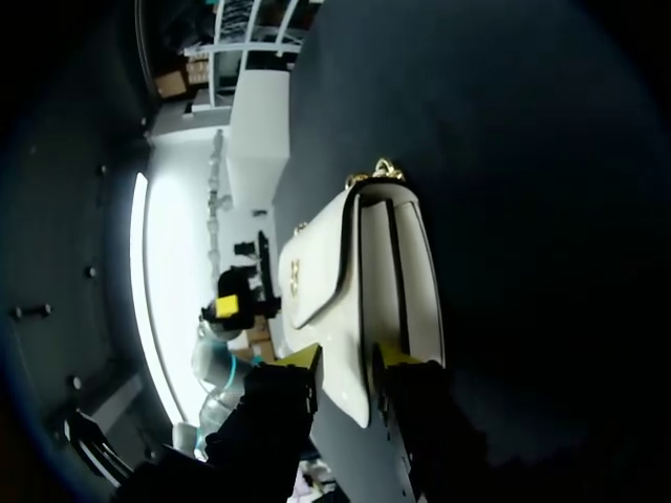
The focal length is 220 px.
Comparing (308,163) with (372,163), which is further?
(308,163)

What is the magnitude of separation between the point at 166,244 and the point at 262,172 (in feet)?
9.002

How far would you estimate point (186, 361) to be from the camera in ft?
6.991

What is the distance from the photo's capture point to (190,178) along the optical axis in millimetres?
2405

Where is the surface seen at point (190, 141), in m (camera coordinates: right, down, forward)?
(-2.374, -1.815, 2.412)

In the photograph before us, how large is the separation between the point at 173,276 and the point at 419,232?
307.9cm

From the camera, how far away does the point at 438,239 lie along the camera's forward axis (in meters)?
0.117

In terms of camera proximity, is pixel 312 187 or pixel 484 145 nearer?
pixel 484 145

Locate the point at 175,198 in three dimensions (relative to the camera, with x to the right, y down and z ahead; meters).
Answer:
(-2.337, -0.858, 2.307)

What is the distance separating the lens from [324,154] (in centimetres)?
26.2

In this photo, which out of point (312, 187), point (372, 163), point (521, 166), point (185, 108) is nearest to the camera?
point (521, 166)

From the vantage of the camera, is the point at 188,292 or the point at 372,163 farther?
the point at 188,292

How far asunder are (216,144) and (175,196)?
112.7 centimetres

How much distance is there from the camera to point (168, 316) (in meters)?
2.124

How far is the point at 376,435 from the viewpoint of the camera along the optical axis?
0.198 m

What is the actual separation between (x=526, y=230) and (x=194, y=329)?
3079mm

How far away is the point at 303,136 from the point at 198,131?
3419mm

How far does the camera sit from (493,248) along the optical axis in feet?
0.282

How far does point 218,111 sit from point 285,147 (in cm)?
337.4

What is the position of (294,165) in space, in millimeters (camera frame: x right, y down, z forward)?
(-104, -192, 409)

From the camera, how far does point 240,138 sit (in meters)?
0.397

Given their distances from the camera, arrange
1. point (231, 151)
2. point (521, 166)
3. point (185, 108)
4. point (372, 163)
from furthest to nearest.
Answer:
point (185, 108)
point (231, 151)
point (372, 163)
point (521, 166)

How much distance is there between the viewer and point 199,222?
2.427 meters
